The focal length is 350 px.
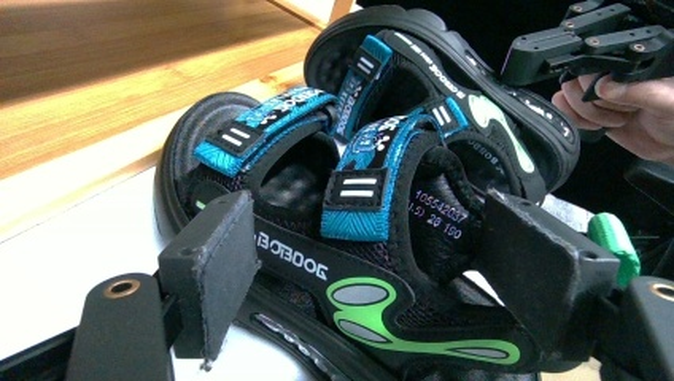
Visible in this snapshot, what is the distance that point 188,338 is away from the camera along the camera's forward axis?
0.066 meters

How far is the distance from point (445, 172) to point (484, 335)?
0.205 feet

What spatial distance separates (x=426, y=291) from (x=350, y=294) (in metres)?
0.024

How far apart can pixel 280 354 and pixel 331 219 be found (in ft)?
0.207

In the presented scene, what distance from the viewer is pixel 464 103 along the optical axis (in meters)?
0.193

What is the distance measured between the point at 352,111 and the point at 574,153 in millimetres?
140

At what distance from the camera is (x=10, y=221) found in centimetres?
12.6

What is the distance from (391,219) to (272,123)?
64 millimetres

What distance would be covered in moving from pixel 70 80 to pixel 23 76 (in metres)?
0.020

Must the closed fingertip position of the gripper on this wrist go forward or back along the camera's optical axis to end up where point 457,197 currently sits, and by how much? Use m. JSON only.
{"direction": "forward", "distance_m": 0.024}

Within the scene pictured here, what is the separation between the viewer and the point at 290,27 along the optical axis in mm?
344

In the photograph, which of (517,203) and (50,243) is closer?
(517,203)

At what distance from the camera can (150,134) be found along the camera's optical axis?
0.584 feet

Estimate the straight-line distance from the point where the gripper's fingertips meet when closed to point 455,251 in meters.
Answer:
0.042

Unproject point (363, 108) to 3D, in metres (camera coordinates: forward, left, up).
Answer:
(0.213, -0.016, 0.051)

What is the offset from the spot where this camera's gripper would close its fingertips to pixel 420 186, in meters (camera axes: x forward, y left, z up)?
(0.026, -0.024, 0.009)

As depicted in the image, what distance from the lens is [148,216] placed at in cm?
15.5

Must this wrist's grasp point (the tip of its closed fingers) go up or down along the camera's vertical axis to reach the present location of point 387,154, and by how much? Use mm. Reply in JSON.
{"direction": "up", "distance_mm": 19}

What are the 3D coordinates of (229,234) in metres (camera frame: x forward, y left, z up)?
(0.075, 0.023, -0.009)

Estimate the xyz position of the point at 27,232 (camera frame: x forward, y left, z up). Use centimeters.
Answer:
(13.3, 12.1, -1.6)

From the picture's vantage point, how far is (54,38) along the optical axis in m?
0.213

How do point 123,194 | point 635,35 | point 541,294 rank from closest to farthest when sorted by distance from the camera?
1. point 541,294
2. point 123,194
3. point 635,35

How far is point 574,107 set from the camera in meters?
0.269

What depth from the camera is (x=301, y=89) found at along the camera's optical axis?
0.157 metres

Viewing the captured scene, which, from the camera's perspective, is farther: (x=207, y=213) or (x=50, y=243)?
(x=50, y=243)

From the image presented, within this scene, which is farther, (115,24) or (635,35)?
(115,24)

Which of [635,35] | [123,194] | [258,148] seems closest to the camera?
[258,148]
